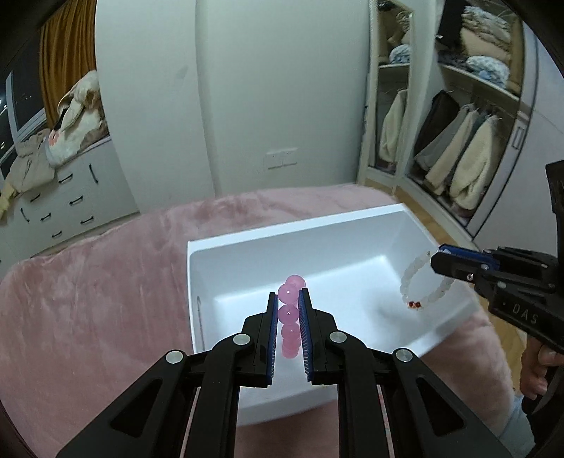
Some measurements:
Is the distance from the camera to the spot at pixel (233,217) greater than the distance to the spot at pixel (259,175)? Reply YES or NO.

NO

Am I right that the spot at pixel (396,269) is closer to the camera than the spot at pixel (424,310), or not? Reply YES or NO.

NO

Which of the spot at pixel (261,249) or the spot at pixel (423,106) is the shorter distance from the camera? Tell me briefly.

Should be the spot at pixel (261,249).

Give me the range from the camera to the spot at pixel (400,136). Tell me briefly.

51.6 inches.

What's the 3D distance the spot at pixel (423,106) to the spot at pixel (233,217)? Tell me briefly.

approx 61.4 inches

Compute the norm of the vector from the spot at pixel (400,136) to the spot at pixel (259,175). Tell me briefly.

~43.8 inches

